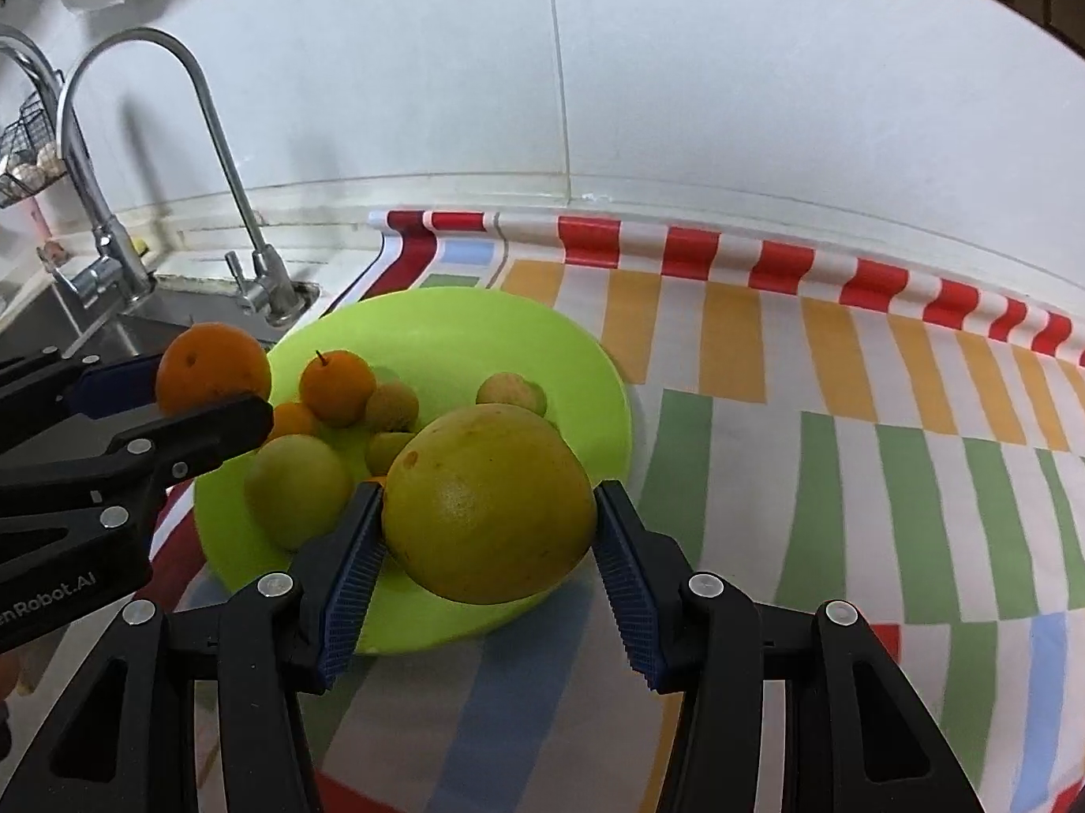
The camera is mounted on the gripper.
Edge to edge, how wide is the large yellow-green citrus fruit in cm?
=> Approximately 4.5 cm.
What's the camera's distance to the large yellow-green citrus fruit in cm?
=> Approximately 9.2 cm.
